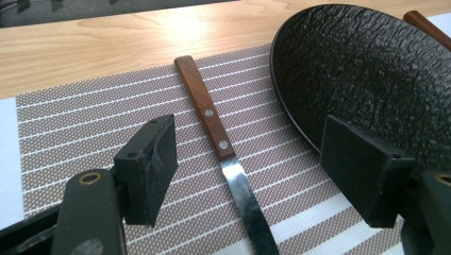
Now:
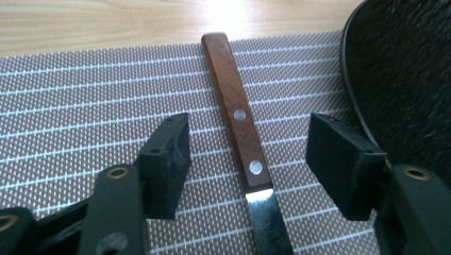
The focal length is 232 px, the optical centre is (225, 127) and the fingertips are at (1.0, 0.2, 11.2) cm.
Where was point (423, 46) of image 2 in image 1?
[327, 49]
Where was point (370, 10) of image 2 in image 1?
[289, 29]
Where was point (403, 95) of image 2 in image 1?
[314, 85]
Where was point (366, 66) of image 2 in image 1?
[288, 69]
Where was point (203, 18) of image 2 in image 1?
[171, 40]
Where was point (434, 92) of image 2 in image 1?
[334, 81]
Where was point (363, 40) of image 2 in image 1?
[285, 51]
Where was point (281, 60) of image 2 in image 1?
[234, 69]
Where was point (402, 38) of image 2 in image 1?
[313, 46]
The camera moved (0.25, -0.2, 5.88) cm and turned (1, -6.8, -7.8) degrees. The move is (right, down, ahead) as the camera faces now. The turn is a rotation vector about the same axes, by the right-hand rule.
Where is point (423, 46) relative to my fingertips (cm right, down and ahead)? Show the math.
Match in image 1: (327, 49)
Lens distortion: small
Without the rotation = (327, 49) rotated by (-1, 6.8, 7.8) degrees = (371, 66)
Shift in x = 371 - 423 = -52 px
Pixels from centre = 371 - 225 = 146 px
Depth = (focal length · move right - pixels from centre · move ahead) / shift = (232 · 0.25 - 146 · 5.88) / (-52) = (58 - 858.48) / (-52) = -800.48 / (-52) = 15.4 cm
Right of the camera ≈ 13.3 cm
Down from the camera ≈ -5.5 cm
Offset = (right, down, depth) - fingertips = (13.3, -5.5, 15.4) - (1.0, 0.2, 11.2) = (12.3, -5.7, 4.2) cm
Between the fingers? no
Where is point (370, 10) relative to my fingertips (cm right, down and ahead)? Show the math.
Match in image 1: (289, 29)
Lens distortion: small
Without the rotation = (289, 29) rotated by (-1, 6.8, 7.8) degrees = (332, 41)
Shift in x = 332 - 370 = -38 px
Pixels from centre = 332 - 225 = 107 px
Depth = (focal length · move right - pixels from centre · move ahead) / shift = (232 · 0.25 - 107 · 5.88) / (-38) = (58 - 629.16) / (-38) = -571.16 / (-38) = 15.0 cm
Right of the camera ≈ 9.5 cm
Down from the camera ≈ -7.7 cm
Offset = (right, down, depth) - fingertips = (9.5, -7.7, 15.0) - (1.0, 0.2, 11.2) = (8.5, -7.9, 3.8) cm
Between the fingers? no
